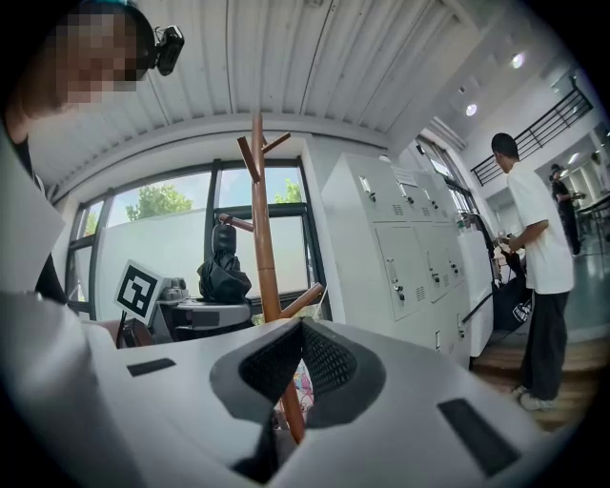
Taking depth into account, point (256,242) and point (355,141) are 192.2cm apart.
In camera coordinates, point (342,309) has a depth of 90.3cm.
The Euclidean distance from point (202,213) to point (342,309) measures 142.4cm.
The distance from the camera to point (355,141) is 149.1cm.
